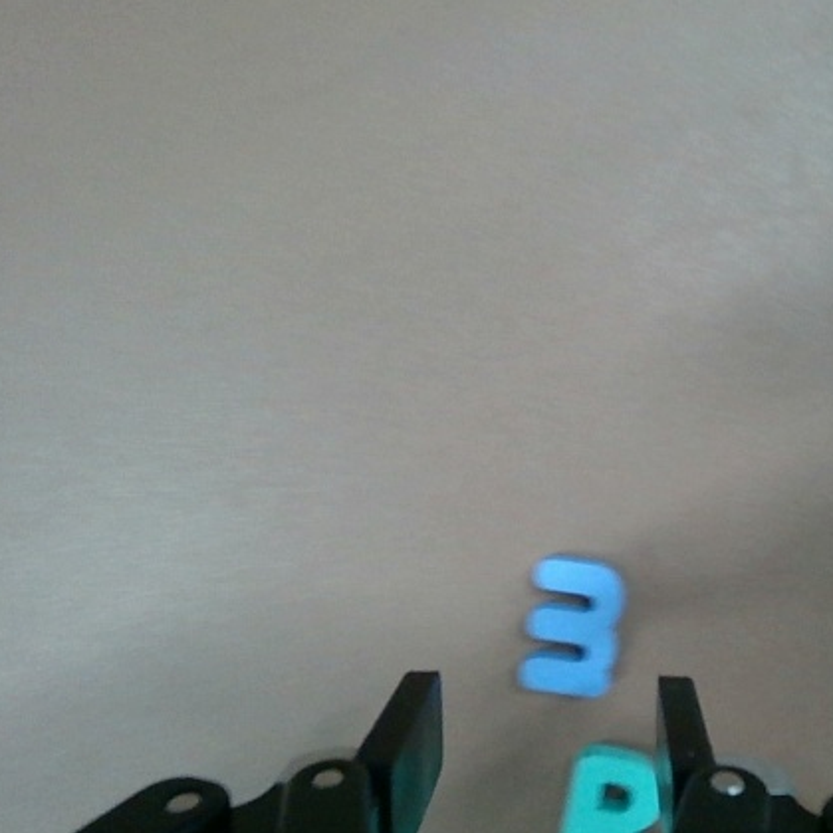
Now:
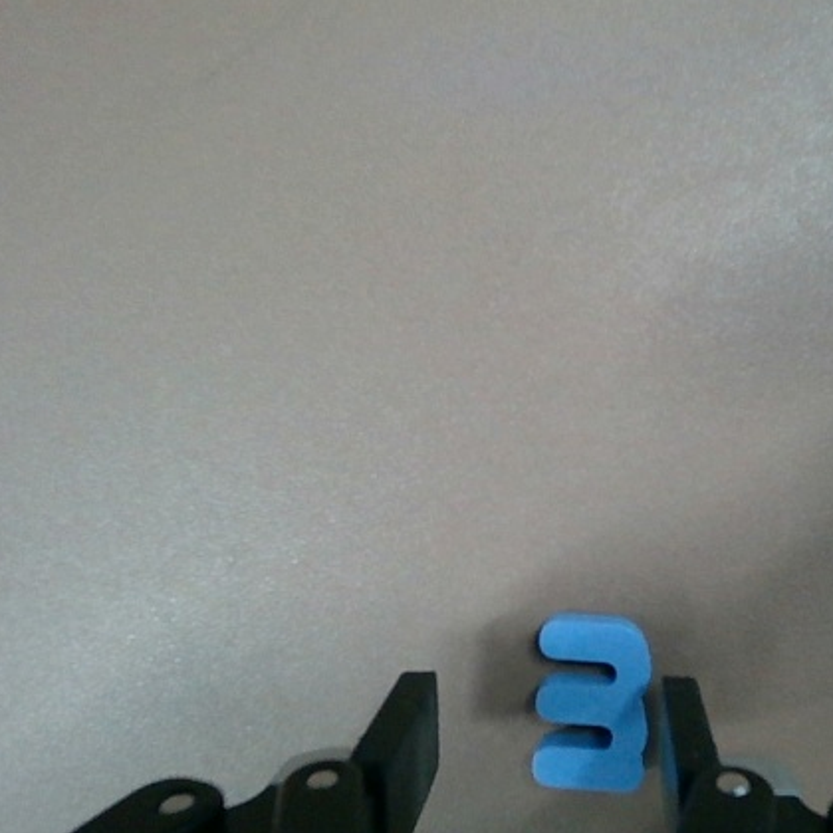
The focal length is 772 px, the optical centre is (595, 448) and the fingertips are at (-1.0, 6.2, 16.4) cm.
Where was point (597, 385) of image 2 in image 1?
[597, 381]
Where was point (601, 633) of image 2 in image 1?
[583, 572]
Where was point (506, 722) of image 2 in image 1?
[496, 642]
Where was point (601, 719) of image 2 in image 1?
[577, 638]
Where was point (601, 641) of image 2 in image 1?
[582, 578]
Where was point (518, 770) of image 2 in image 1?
[503, 679]
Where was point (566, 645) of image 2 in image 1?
[550, 578]
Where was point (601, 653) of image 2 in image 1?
[581, 587]
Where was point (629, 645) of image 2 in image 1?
[607, 583]
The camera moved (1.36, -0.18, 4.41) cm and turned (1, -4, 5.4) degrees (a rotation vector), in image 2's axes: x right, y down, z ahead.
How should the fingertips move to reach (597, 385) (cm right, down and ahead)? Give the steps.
In image 1: (597, 381)
Lens distortion: small
Without the rotation = (597, 381) rotated by (-1, 4, -5.4) degrees = (645, 392)
Disparity in x = 645 − 597 = 48 px
Pixels from centre = 645 − 595 = 50 px
Depth = (focal length × move right − pixels from centre × move ahead) ÷ disparity = (772 × 1.36 − 50 × 4.41) ÷ 48 = (1049.92 − 220.5) ÷ 48 = 829.42 ÷ 48 = 17.3 cm
Right of the camera = (x − centre x) × depth ÷ focal length = (597 − 595) × 17.3 ÷ 772 = 0.0 cm
Down from the camera = (y − centre y) × depth ÷ focal length = (385 − 448) × 17.3 ÷ 772 = -1.4 cm
Offset = (right, down, depth) − fingertips = (0.0, -1.4, 17.3) − (-1.0, 6.2, 16.4) = (1.0, -7.6, 0.9) cm
Between the fingers? no
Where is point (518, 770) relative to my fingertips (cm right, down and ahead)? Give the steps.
In image 1: (503, 679)
Lens distortion: small
Without the rotation = (503, 679) rotated by (-1, 4, -5.4) degrees = (580, 698)
Disparity in y = 698 − 770 = -72 px
Pixels from centre = 698 − 448 = 250 px
Depth = (focal length × move down − pixels from centre × move ahead) ÷ disparity = (772 × (-0.18) − 250 × 4.41) ÷ (-72) = (-138.96 − 1102.5) ÷ (-72) = -1241.46 ÷ (-72) = 17.2 cm
Right of the camera = (x − centre x) × depth ÷ focal length = (518 − 595) × 17.2 ÷ 772 = -1.7 cm
Down from the camera = (y − centre y) × depth ÷ focal length = (770 − 448) × 17.2 ÷ 772 = 7.2 cm
Offset = (right, down, depth) − fingertips = (-1.7, 7.2, 17.2) − (-1.0, 6.2, 16.4) = (-0.7, 1.0, 0.8) cm
Between the fingers? maybe
